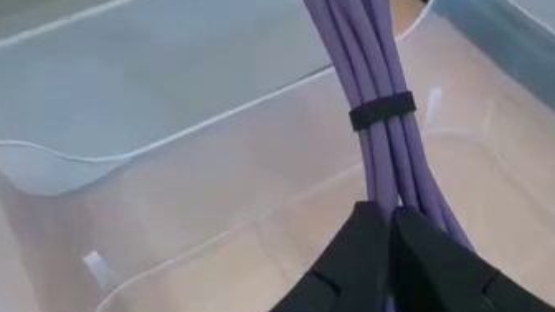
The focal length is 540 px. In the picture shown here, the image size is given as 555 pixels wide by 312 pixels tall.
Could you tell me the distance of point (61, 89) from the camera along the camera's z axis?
0.181 m

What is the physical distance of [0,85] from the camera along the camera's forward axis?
0.168 m

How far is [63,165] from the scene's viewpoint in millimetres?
211

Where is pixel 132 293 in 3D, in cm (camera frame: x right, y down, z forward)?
(-5.0, 4.8, 19.8)

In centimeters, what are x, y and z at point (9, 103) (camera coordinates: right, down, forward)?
(-8.3, -1.7, 17.5)

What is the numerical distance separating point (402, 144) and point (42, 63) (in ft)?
0.380

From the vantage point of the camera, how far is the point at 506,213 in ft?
0.665

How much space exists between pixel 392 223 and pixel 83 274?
0.474 feet

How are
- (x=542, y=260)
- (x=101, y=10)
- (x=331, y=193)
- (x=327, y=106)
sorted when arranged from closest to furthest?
1. (x=101, y=10)
2. (x=542, y=260)
3. (x=331, y=193)
4. (x=327, y=106)

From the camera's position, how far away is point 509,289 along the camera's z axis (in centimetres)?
6.8

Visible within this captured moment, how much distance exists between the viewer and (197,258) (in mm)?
204

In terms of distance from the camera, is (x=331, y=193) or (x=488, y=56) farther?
(x=488, y=56)

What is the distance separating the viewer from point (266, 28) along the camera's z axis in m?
0.211

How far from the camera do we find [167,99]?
0.694 ft

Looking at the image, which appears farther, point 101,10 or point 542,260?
point 542,260

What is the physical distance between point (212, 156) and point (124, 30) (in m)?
0.071

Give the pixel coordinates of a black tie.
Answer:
[382,111]

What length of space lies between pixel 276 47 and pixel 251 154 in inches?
1.81
